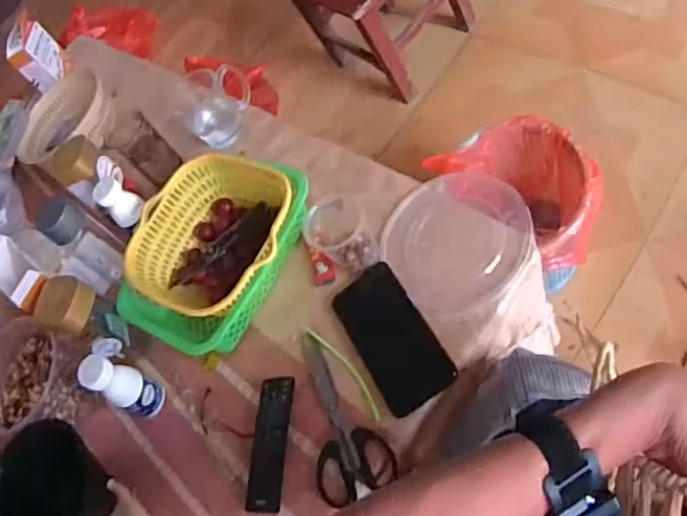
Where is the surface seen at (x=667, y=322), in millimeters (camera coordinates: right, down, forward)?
(539, 118, 963)

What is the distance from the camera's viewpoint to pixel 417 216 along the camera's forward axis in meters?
0.712

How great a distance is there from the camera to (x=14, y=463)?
66.5cm

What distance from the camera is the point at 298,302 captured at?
2.391 feet

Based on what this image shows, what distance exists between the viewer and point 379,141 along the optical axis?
135.8 centimetres

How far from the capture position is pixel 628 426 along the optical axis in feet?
1.118

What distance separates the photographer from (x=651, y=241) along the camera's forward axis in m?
1.026

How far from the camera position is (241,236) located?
0.770 m

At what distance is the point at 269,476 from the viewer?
2.029 ft

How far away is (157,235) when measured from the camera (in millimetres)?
776
